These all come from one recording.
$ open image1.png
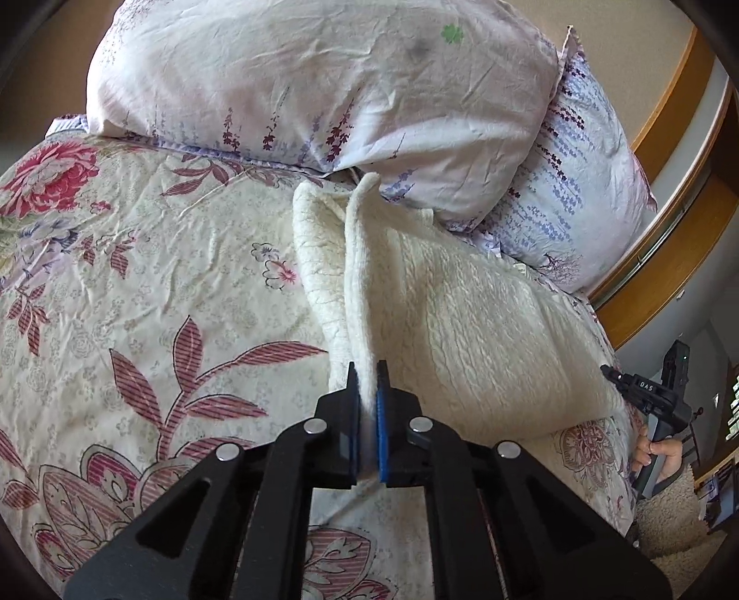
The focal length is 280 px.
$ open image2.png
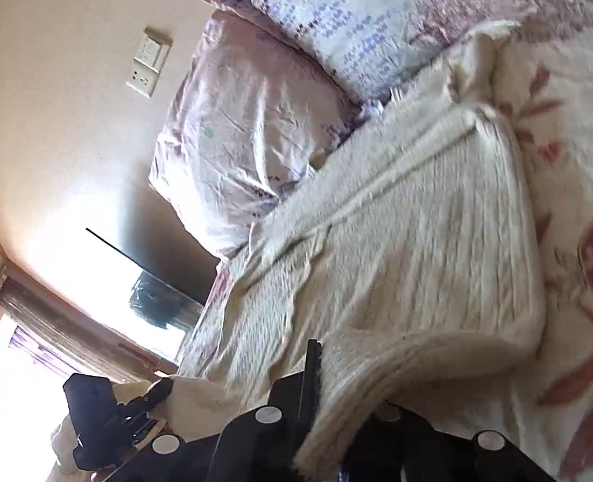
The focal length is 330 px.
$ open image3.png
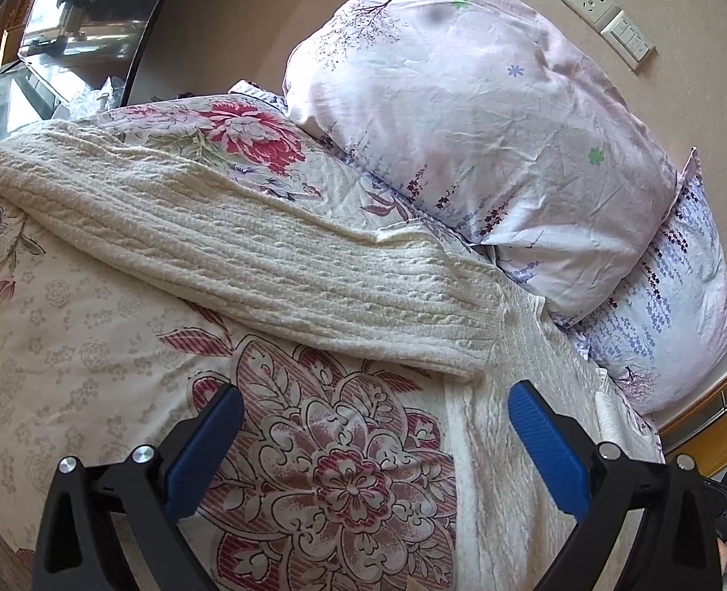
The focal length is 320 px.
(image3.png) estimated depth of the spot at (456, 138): 0.29 m
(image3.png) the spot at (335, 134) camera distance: 0.32 m
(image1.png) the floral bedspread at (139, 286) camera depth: 0.11 m
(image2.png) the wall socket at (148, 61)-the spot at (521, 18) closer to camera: the spot at (521, 18)
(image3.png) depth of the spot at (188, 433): 0.07 m
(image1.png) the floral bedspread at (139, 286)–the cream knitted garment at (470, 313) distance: 0.21 m
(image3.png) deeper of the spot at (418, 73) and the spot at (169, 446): the spot at (418, 73)
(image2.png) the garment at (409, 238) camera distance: 0.22 m
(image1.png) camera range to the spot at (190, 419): 0.09 m
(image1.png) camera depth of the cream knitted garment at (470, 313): 0.20 m
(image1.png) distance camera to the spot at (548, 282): 0.47 m
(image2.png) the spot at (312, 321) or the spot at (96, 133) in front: the spot at (312, 321)
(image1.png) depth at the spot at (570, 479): 0.16 m
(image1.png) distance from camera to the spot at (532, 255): 0.41 m
